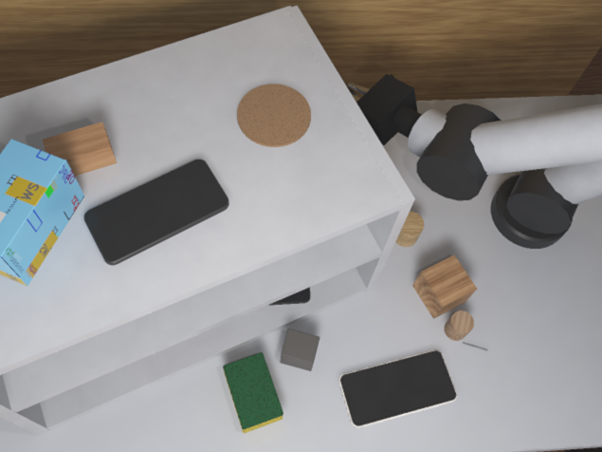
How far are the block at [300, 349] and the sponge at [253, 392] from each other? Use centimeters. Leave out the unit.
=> 8.6
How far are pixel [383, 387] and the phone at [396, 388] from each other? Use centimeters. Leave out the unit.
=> 1.9
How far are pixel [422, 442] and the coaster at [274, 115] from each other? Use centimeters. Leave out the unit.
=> 50.1
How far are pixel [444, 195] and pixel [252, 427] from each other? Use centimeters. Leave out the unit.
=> 42.7
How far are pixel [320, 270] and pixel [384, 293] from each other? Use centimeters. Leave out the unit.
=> 19.5
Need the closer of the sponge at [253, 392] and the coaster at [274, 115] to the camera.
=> coaster
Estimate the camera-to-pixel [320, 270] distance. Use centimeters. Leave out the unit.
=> 85.4
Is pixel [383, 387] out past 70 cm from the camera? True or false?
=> True
